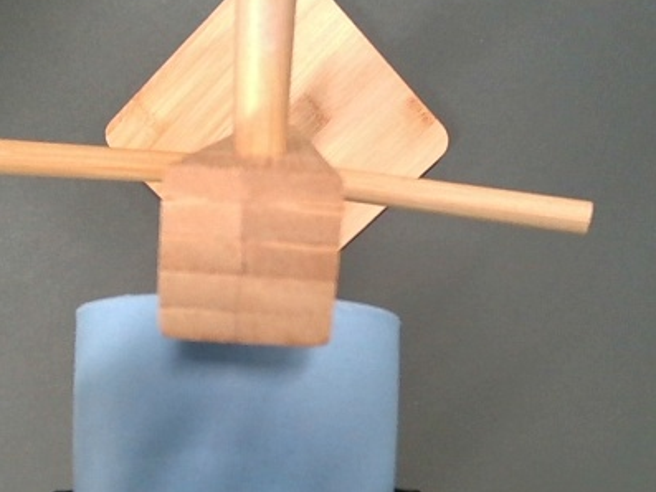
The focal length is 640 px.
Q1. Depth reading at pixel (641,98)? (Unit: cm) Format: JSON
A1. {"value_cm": 44.2}

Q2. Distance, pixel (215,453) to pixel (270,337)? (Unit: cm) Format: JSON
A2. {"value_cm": 3.7}

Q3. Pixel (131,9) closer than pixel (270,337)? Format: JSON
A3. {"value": false}

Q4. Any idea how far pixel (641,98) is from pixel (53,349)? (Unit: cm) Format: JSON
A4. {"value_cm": 43.5}

